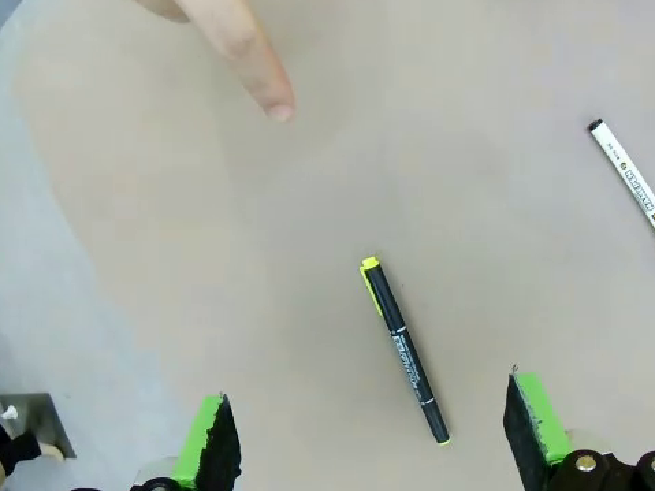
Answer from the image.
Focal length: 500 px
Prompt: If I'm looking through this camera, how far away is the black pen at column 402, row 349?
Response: Its depth is about 29.8 centimetres.

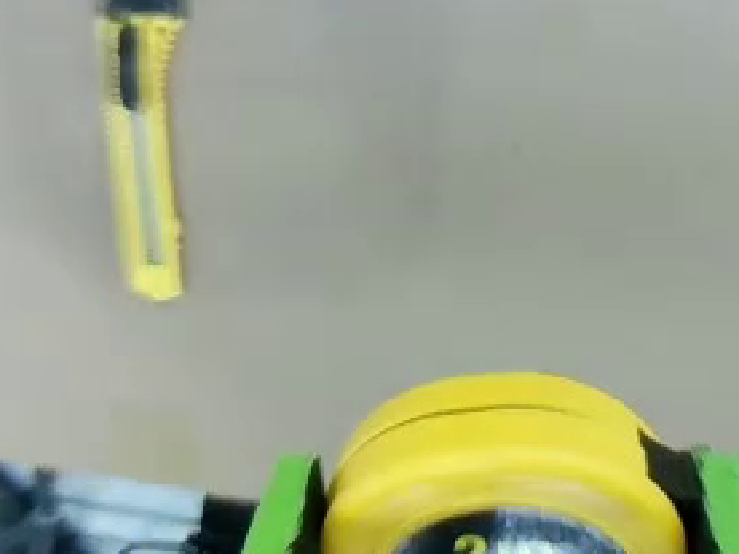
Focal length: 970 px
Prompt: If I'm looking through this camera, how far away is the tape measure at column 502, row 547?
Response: Its depth is about 12.4 centimetres.

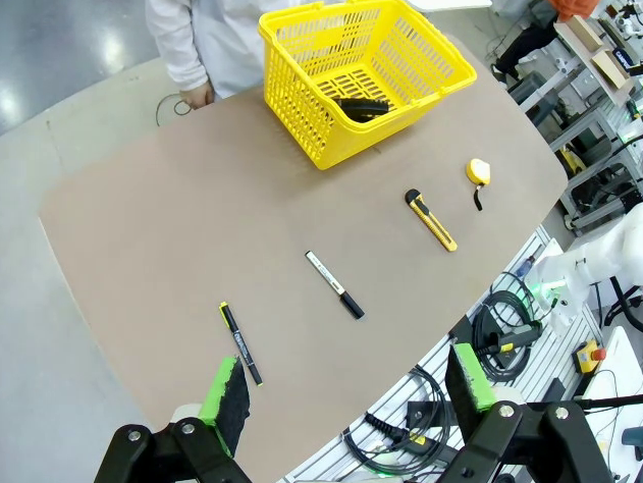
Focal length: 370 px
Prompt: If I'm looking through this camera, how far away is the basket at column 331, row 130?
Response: Its depth is about 52.4 centimetres.

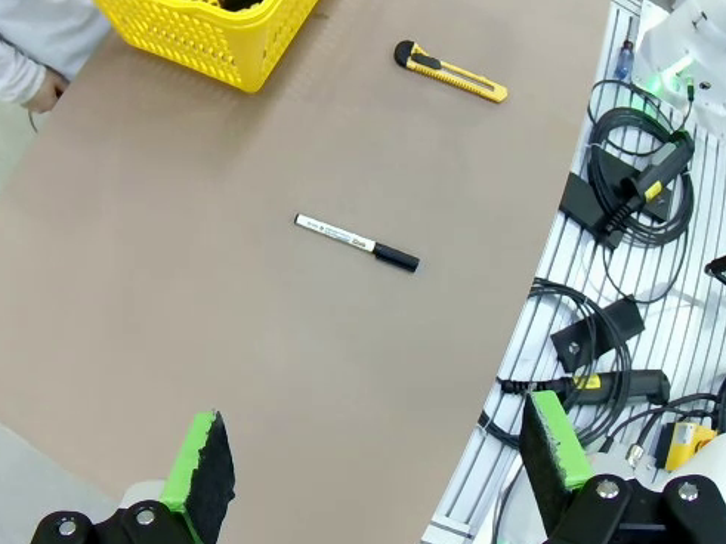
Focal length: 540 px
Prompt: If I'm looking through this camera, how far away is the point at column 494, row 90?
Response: Its depth is about 61.4 centimetres.

